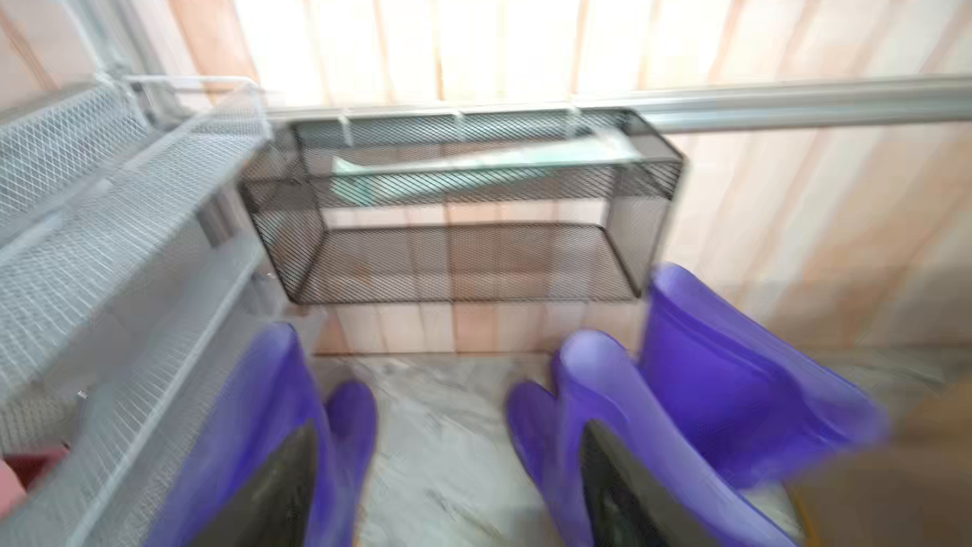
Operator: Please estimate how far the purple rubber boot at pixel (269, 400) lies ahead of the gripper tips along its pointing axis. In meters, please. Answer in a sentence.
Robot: Along where the gripper points, the separation between its tips and the purple rubber boot at pixel (269, 400) is 0.121 meters.
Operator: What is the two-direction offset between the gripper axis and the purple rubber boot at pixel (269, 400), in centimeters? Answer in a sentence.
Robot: The in-plane displacement from the gripper axis to the purple rubber boot at pixel (269, 400) amounts to 13.0 centimeters left and 13.4 centimeters down.
